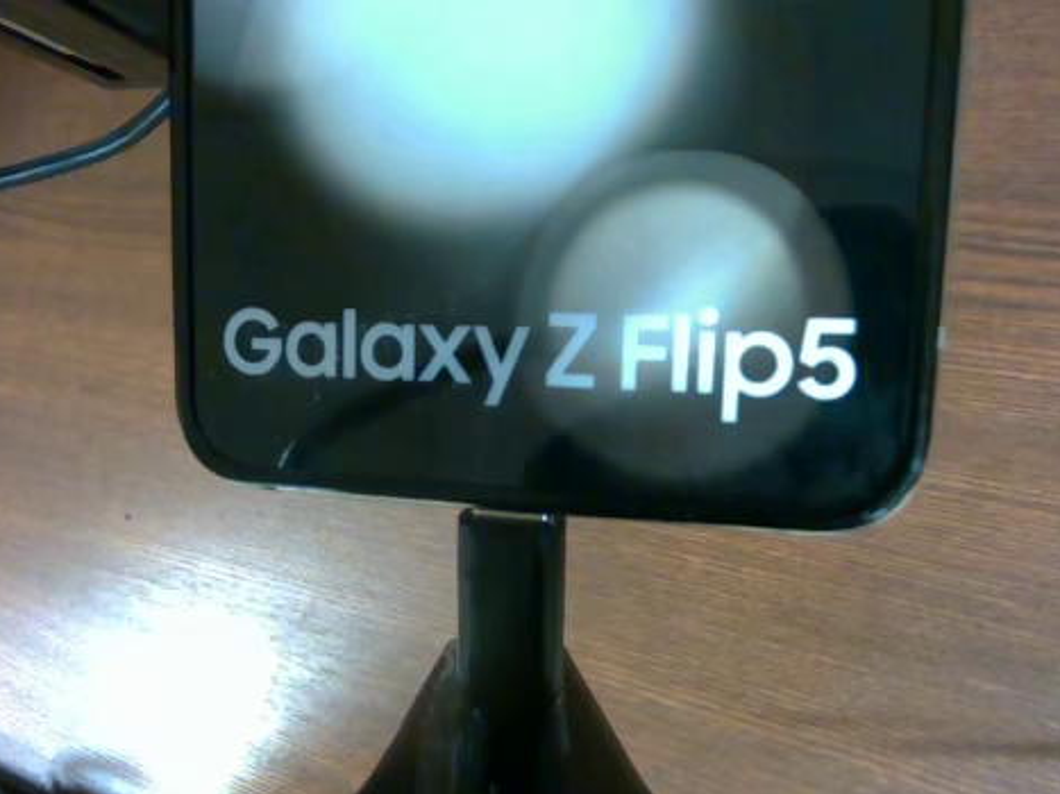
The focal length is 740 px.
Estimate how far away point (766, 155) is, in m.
0.060
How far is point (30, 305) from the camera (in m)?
0.458
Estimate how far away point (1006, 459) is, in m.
0.258
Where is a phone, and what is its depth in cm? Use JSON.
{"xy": [561, 216], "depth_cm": 6.5}
